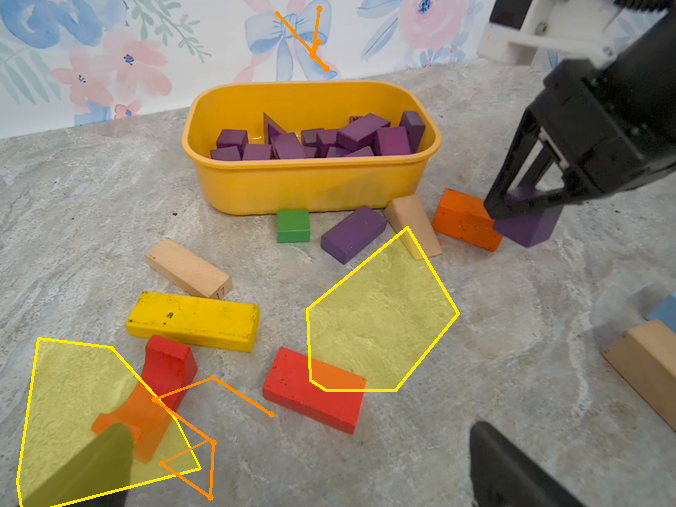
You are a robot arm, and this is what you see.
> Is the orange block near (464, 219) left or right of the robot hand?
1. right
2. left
1.
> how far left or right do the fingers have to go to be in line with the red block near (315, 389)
8 mm right
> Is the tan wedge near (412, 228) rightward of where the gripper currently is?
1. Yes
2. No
1.
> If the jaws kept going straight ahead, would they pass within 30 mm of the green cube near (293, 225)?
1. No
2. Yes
1.
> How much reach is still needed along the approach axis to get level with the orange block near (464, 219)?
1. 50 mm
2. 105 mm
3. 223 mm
3.
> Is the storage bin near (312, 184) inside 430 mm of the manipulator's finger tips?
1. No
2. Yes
2.
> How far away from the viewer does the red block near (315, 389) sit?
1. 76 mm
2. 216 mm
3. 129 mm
2.
